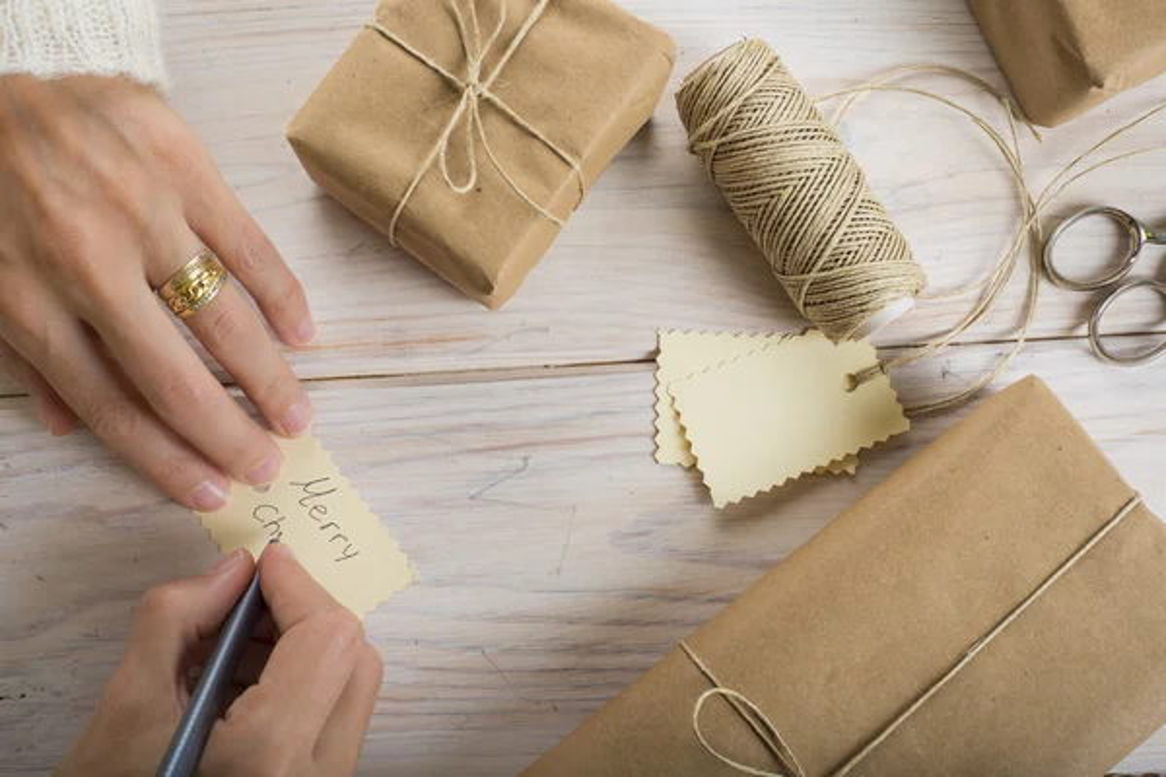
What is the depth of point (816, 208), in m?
0.503
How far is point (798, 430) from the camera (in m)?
0.528
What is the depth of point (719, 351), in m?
0.530
